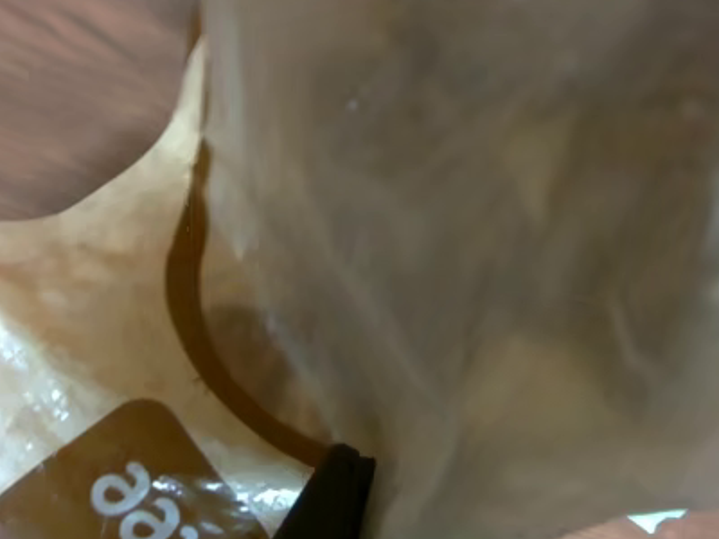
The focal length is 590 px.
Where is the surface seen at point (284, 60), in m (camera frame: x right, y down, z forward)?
(-0.026, -0.073, 0.204)

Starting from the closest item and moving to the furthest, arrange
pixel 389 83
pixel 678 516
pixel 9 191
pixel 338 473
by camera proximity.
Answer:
pixel 338 473, pixel 389 83, pixel 9 191, pixel 678 516

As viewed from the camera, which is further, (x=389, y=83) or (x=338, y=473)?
(x=389, y=83)

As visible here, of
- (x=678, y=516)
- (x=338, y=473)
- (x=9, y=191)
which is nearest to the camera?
(x=338, y=473)

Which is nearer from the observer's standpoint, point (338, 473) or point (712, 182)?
point (338, 473)

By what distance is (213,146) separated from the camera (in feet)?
0.703

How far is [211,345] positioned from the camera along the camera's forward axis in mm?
224

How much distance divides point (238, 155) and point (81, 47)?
0.065 metres

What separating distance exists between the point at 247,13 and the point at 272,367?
4.98 inches

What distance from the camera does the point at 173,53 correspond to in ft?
0.676

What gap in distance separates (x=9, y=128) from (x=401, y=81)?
5.74 inches

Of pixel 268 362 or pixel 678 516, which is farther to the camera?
pixel 678 516

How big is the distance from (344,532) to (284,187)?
163 millimetres

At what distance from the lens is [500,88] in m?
0.207

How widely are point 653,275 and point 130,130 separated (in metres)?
0.205

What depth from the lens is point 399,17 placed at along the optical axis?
19.9 centimetres

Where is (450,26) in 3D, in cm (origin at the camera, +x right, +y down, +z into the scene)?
(3.1, -8.4, 20.1)

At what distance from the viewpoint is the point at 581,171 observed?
21.5 centimetres

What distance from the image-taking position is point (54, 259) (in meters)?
0.219

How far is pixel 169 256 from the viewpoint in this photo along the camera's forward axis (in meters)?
0.222

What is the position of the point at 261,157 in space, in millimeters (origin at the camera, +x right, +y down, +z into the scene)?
(-35, -41, 214)

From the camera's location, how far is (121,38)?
20.6 cm
